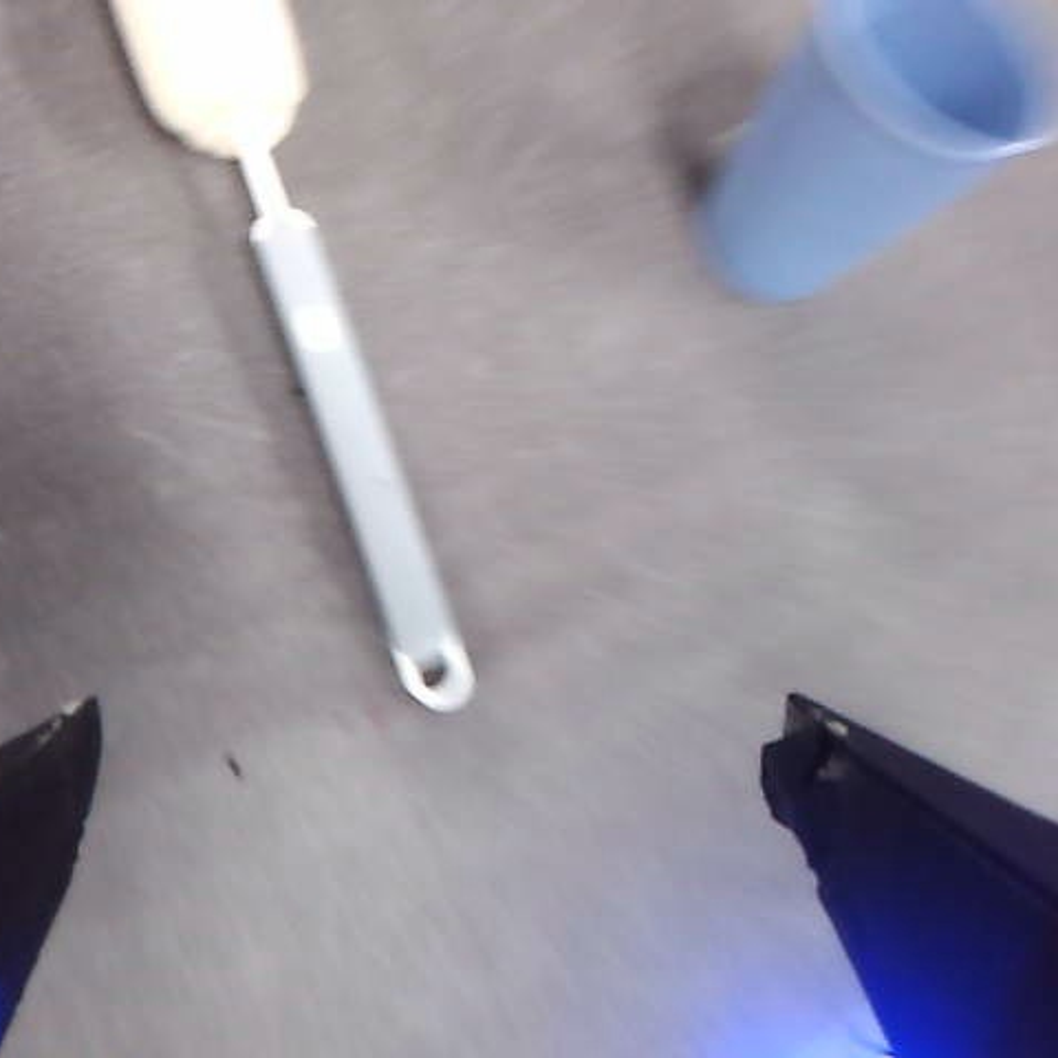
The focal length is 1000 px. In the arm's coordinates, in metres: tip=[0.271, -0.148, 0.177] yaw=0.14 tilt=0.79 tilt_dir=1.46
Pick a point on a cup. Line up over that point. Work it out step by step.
Cup: pixel (867, 135)
Going straight down, the gripper lands at: (306, 851)
Offset right in the image: about 0.146 m
Offset up in the image: about 0.195 m
Image right, in the arm's axes = (cos(yaw), sin(yaw)) = (cos(0.14), sin(0.14)) = (0.990, 0.140)
Image up, in the arm's axes = (-sin(yaw), cos(yaw)) = (-0.140, 0.990)
Move = offset right * image right + offset up * image up = 0.146 * (0.990, 0.140) + 0.195 * (-0.140, 0.990) = (0.117, 0.213) m
New position = tip + move = (0.271, -0.148) + (0.117, 0.213) = (0.388, 0.065) m
Distance to move = sqrt(0.117^2 + 0.213^2) = 0.243 m
Lined up to begin with (within 0.02 m)? 0.243 >= 0.02, so no
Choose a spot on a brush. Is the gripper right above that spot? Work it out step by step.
Brush: pixel (347, 439)
Going straight down, the gripper lands at: (306, 851)
Offset right in the image: about 0.005 m
Offset up in the image: about 0.122 m
Image right, in the arm's axes = (cos(yaw), sin(yaw)) = (cos(0.14), sin(0.14)) = (0.990, 0.140)
Image up, in the arm's axes = (-sin(yaw), cos(yaw)) = (-0.140, 0.990)
Move = offset right * image right + offset up * image up = 0.005 * (0.990, 0.140) + 0.122 * (-0.140, 0.990) = (-0.012, 0.121) m
New position = tip + move = (0.271, -0.148) + (-0.012, 0.121) = (0.259, -0.027) m
Distance to move = sqrt((-0.012)^2 + 0.121^2) = 0.122 m
Lined up (within 0.02 m)? 0.122 >= 0.02, so no
